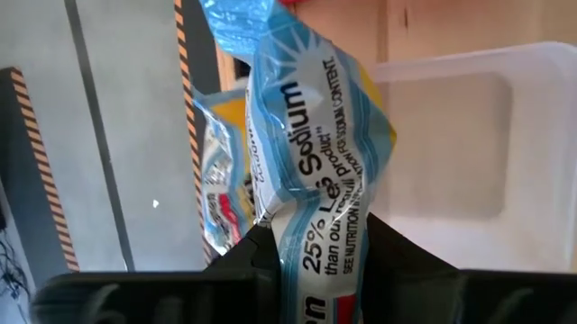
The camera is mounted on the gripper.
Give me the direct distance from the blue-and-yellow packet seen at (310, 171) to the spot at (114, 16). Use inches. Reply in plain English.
The distance of the blue-and-yellow packet seen at (310, 171) from the spot at (114, 16) is about 63.0 inches.

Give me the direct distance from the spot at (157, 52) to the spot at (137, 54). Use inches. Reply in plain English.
The distance of the spot at (157, 52) from the spot at (137, 54) is about 4.4 inches.

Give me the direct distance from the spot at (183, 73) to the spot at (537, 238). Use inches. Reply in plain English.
The distance of the spot at (183, 73) from the spot at (537, 238) is about 51.0 inches.

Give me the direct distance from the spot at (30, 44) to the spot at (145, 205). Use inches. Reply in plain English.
The distance of the spot at (30, 44) from the spot at (145, 205) is about 40.5 inches.

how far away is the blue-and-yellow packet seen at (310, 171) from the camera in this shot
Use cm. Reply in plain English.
The blue-and-yellow packet seen at (310, 171) appears at a camera distance of 6.3 centimetres.

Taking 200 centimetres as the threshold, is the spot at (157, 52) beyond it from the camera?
no

